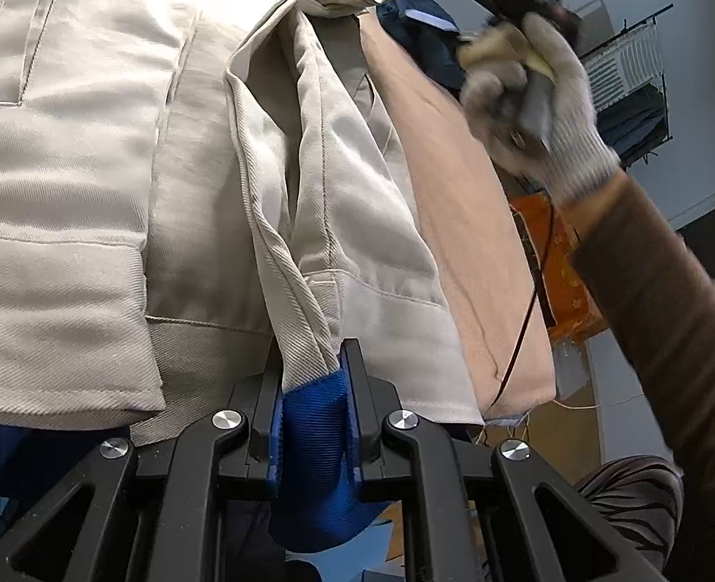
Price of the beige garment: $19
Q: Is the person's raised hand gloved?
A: Yes, the raised hand is wearing a glove.
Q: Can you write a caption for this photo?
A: A black gripper holds part of a garment draped over a padded surface while a person reaches in from the right.
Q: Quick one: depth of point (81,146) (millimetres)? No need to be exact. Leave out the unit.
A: 101
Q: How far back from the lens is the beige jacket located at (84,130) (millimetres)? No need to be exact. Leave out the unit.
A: 103
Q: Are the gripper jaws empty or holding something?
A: Holding blue fabric
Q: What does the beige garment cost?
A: $19
